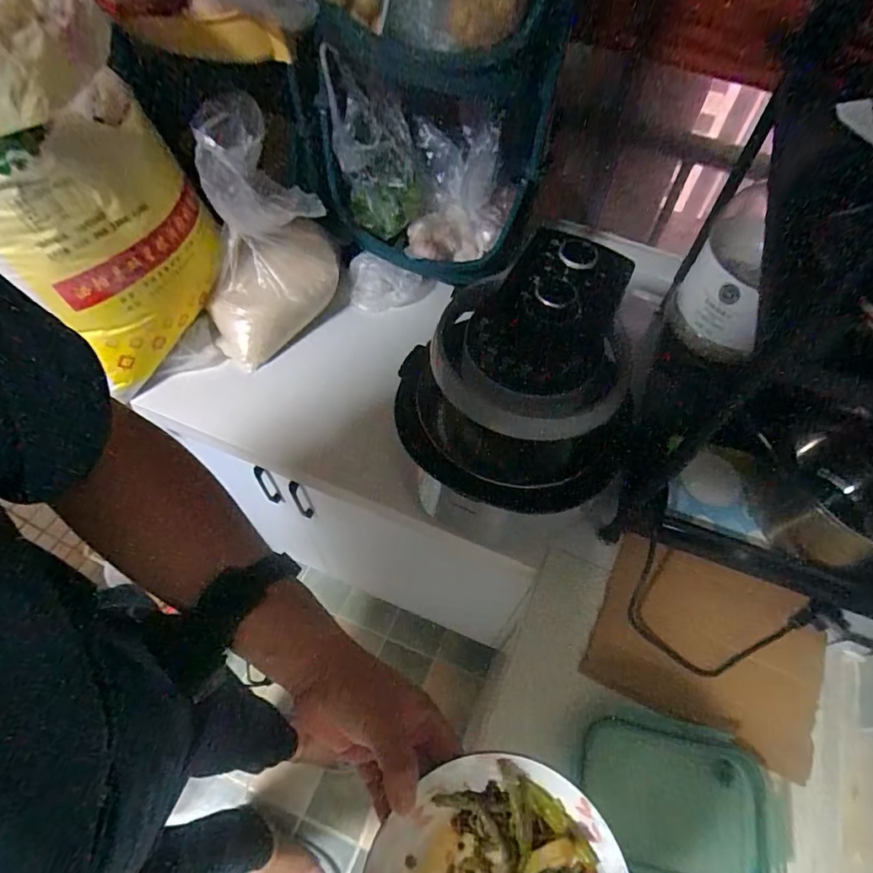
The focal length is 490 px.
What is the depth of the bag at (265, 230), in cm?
71.0
